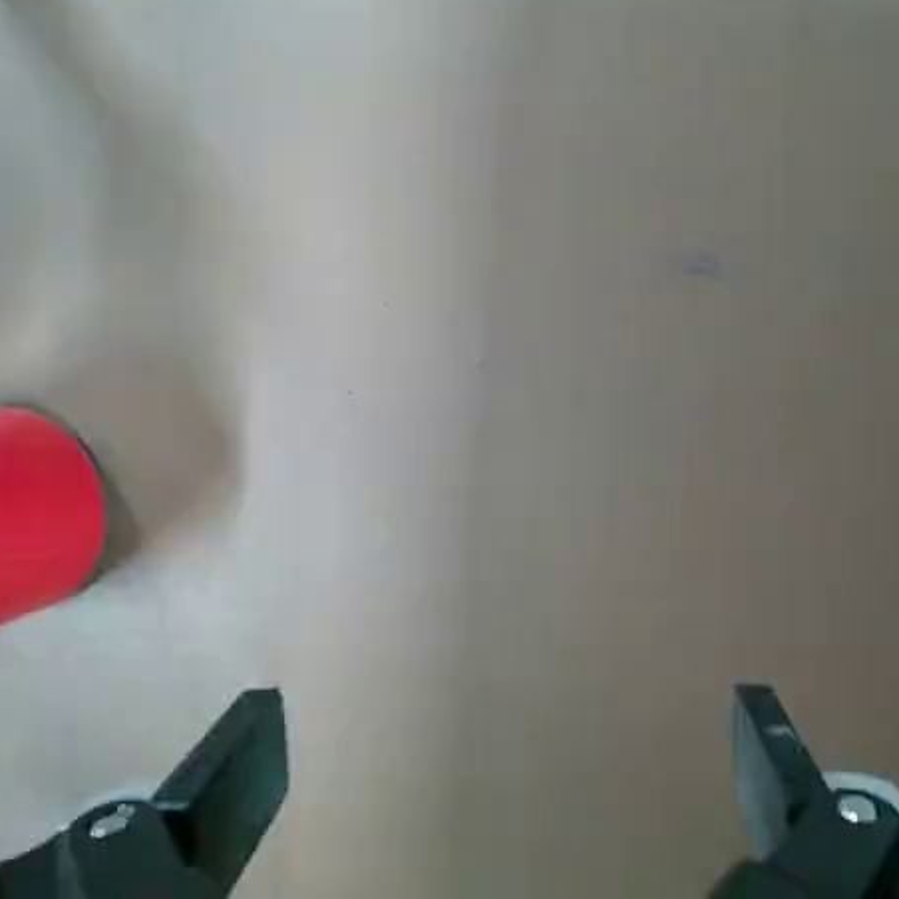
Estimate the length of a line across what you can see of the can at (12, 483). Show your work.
Actual span ≈ 17.5 cm
Opposite edges: (12, 408), (12, 617)
Span in pixels = 617 - 408 = 209 px
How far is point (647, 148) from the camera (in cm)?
63.3
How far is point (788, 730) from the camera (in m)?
0.12
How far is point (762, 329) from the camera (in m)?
0.64
